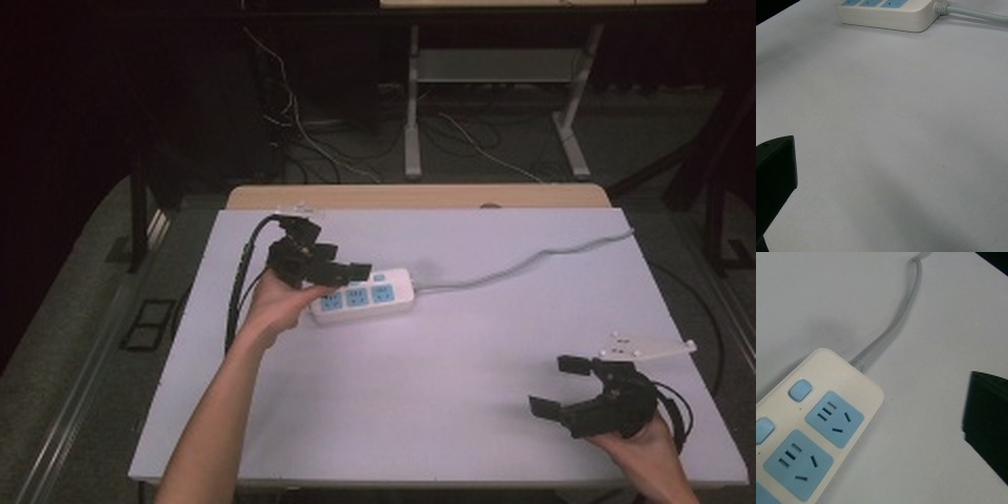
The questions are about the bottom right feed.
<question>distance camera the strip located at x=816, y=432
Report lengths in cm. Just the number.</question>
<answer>18.7</answer>
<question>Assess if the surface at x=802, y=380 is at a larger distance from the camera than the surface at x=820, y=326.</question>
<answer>no</answer>
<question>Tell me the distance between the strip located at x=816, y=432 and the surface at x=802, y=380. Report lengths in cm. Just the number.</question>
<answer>4.1</answer>
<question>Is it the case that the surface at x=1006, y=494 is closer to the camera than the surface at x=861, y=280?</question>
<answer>yes</answer>
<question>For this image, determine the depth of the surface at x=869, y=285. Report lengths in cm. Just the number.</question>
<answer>34.9</answer>
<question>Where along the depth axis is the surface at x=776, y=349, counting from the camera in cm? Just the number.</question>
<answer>24.1</answer>
